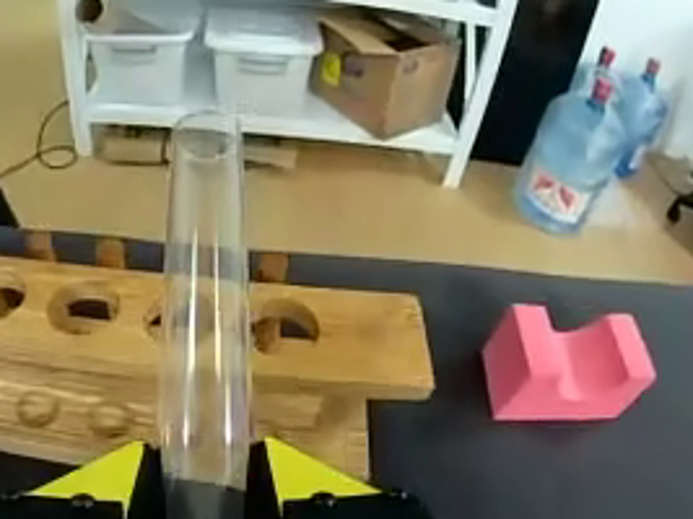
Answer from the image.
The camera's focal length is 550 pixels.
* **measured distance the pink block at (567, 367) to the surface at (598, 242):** 159.0 cm
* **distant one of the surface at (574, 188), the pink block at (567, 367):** The surface at (574, 188)
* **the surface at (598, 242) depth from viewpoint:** 166.7 cm
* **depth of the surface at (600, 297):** 33.6 cm
